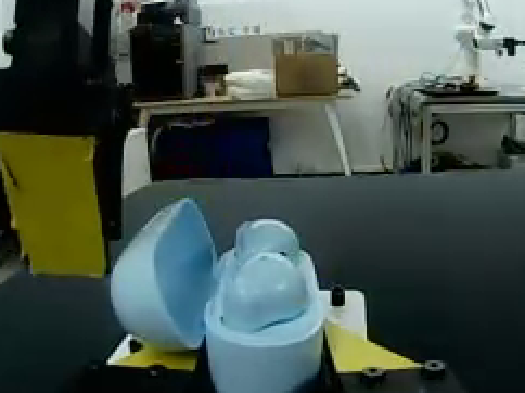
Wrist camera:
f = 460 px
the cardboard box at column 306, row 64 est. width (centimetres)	34.4
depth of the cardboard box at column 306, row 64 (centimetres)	246.0
